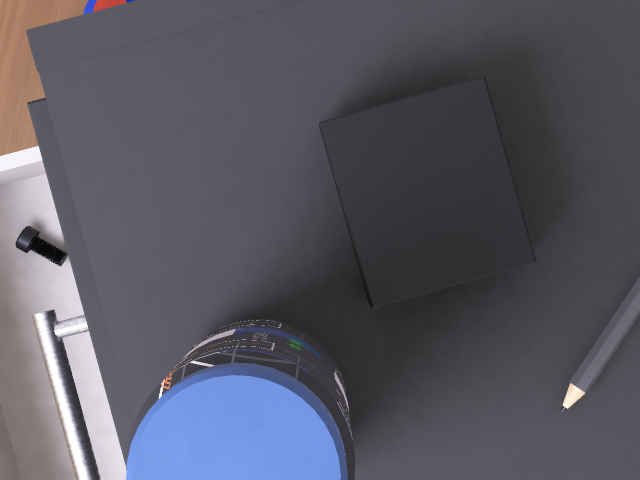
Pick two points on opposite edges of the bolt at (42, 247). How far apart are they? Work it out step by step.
Actual size ≈ 3.0 cm
Edges: (20, 235), (64, 260)
Size in pixels = √((64 - 20)² + (260 - 235)²) = 51 px
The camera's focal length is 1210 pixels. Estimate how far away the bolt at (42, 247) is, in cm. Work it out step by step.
Depth = focal length · actual size / size in pixels = 1210 · 3.0 / 51 = 71.2 cm
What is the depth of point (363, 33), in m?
0.48
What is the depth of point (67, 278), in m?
0.75
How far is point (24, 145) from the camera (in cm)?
116.6
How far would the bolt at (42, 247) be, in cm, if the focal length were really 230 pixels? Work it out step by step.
Depth = focal length · actual size / size in pixels = 230 · 3.0 / 51 = 13.5 cm
